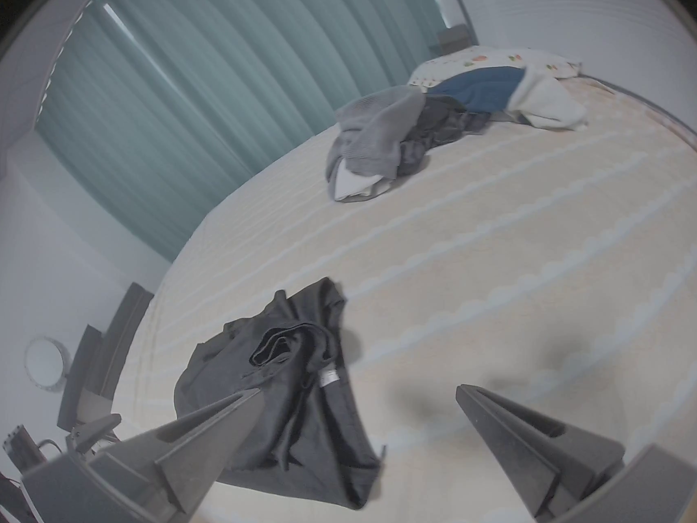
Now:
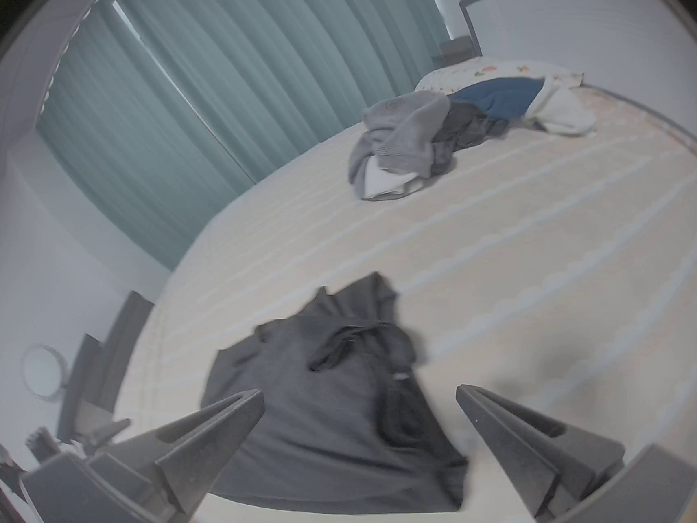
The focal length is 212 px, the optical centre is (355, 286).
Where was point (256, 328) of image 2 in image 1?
[225, 325]
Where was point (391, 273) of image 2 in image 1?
[343, 278]
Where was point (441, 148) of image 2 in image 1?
[410, 148]
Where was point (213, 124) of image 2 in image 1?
[209, 119]
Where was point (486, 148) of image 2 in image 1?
[462, 145]
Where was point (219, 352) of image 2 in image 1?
[197, 346]
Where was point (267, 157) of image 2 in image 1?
[264, 151]
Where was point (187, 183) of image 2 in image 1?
[185, 177]
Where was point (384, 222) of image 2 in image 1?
[349, 225]
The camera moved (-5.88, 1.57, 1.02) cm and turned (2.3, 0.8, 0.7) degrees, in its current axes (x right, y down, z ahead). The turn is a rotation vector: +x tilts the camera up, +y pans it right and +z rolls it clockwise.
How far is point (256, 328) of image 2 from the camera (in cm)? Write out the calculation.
Same point in image 1: (225, 325)
Lens distortion: too large to triangulate
Depth ~ 26.6 cm
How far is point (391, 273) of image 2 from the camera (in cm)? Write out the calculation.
Same point in image 1: (343, 278)
Lens distortion: small
Without the rotation = (343, 278) rotated by (-2.3, -0.8, -0.7) degrees = (340, 287)
Parallax in x = 340 - 391 = -51 px
Pixels from centre = 340 - 355 = -15 px
Depth = (focal length * move right - pixels from centre * move ahead) / parallax = (212 * (-5.88) - (-15) * 1.02) / (-51) = (-1246.56 - (-15.3)) / (-51) = -1231.26 / (-51) = 24.1 cm
